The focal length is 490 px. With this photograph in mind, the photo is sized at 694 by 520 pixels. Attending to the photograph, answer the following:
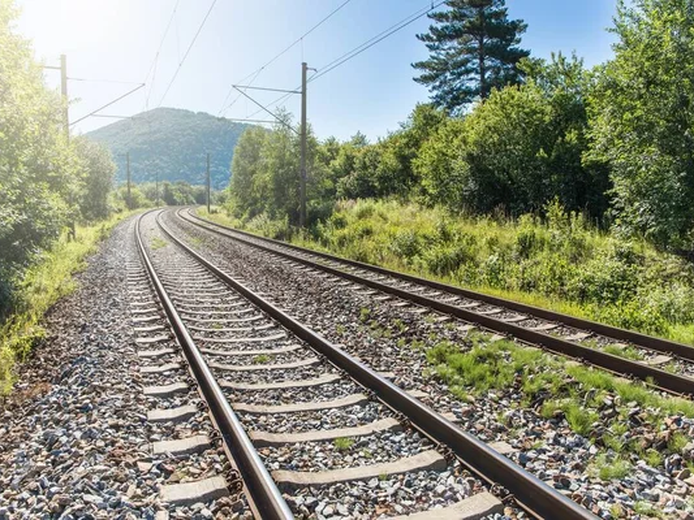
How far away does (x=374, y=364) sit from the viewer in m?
6.16

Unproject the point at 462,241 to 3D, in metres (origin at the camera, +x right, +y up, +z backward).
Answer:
(3.45, 0.56, -14.49)

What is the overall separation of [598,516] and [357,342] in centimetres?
431

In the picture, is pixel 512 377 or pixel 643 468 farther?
pixel 512 377

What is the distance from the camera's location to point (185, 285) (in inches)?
457

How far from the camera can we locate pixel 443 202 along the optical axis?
75.2 feet

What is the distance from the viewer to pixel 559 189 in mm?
16900

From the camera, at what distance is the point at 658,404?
4.80 metres

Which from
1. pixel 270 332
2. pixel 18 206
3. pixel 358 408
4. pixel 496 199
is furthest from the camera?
pixel 496 199

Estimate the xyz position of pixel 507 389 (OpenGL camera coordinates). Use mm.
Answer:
(1797, -1454, -5467)

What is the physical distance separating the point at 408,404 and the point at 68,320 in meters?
6.84

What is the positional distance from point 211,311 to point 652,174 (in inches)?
374

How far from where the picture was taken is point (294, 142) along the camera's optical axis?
28158 millimetres

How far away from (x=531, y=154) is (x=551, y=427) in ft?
49.9

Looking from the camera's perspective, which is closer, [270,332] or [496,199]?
[270,332]

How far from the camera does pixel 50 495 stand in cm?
339

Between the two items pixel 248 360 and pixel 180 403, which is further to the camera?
pixel 248 360

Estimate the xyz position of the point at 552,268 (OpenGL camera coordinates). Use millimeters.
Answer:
(4720, -193, -11187)

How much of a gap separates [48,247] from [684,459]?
12583mm

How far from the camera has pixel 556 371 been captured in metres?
5.74

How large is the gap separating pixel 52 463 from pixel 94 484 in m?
0.62

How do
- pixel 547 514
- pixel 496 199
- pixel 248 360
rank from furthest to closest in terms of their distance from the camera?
1. pixel 496 199
2. pixel 248 360
3. pixel 547 514

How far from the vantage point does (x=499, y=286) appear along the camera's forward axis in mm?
11778
